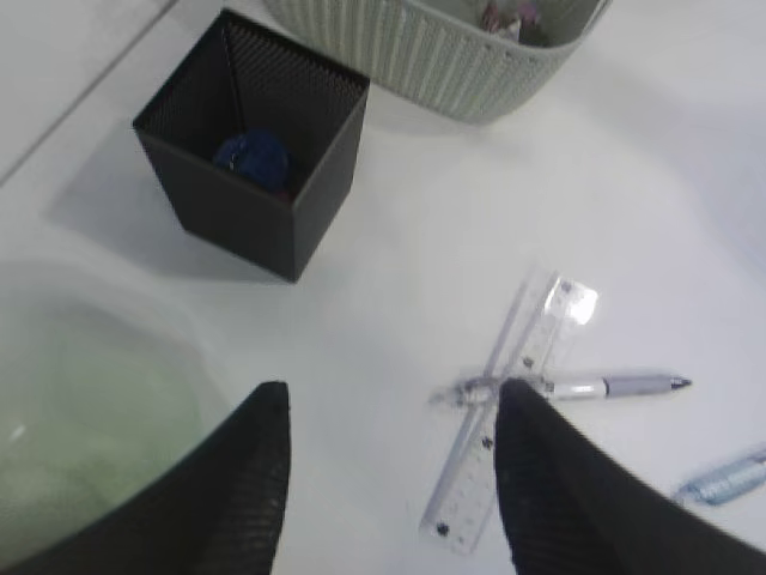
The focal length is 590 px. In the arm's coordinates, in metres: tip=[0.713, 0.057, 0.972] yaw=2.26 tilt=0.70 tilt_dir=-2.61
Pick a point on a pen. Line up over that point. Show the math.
Pen: at (611, 386)
Going straight down, the gripper lands at: (337, 449)
Gap right in the picture: about 0.151 m
Gap up in the picture: about 0.037 m
Picture right, in the arm's axes = (cos(yaw), sin(yaw)) = (cos(2.26), sin(2.26)) = (-0.636, 0.772)
Picture up, in the arm's axes = (-sin(yaw), cos(yaw)) = (-0.772, -0.636)
Move = gap right * picture right + gap up * picture up = 0.151 * (-0.636, 0.772) + 0.037 * (-0.772, -0.636) = (-0.125, 0.093) m
Target = tip + move = (0.713, 0.057) + (-0.125, 0.093) = (0.588, 0.150) m
Distance to move = sqrt((-0.125)^2 + 0.093^2) = 0.156 m
Lined up before moving (within 0.02 m)? 0.156 >= 0.02, so no
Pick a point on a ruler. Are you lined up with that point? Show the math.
Ruler: at (552, 306)
Going straight down, the gripper lands at: (337, 449)
Gap right in the picture: about 0.124 m
Gap up in the picture: about 0.084 m
Picture right, in the arm's axes = (cos(yaw), sin(yaw)) = (cos(2.26), sin(2.26)) = (-0.636, 0.772)
Picture up, in the arm's axes = (-sin(yaw), cos(yaw)) = (-0.772, -0.636)
Move = gap right * picture right + gap up * picture up = 0.124 * (-0.636, 0.772) + 0.084 * (-0.772, -0.636) = (-0.144, 0.042) m
Target = tip + move = (0.713, 0.057) + (-0.144, 0.042) = (0.569, 0.099) m
Distance to move = sqrt((-0.144)^2 + 0.042^2) = 0.150 m
Lined up (within 0.02 m)? 0.150 >= 0.02, so no
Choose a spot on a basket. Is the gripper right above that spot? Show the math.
Basket: at (429, 54)
Going straight down, the gripper lands at: (337, 449)
Gap right in the picture: about 0.038 m
Gap up in the picture: about 0.205 m
Picture right, in the arm's axes = (cos(yaw), sin(yaw)) = (cos(2.26), sin(2.26)) = (-0.636, 0.772)
Picture up, in the arm's axes = (-sin(yaw), cos(yaw)) = (-0.772, -0.636)
Move = gap right * picture right + gap up * picture up = 0.038 * (-0.636, 0.772) + 0.205 * (-0.772, -0.636) = (-0.182, -0.101) m
Target = tip + move = (0.713, 0.057) + (-0.182, -0.101) = (0.531, -0.044) m
Distance to move = sqrt((-0.182)^2 + (-0.101)^2) = 0.208 m
Lined up (within 0.02 m)? 0.208 >= 0.02, so no
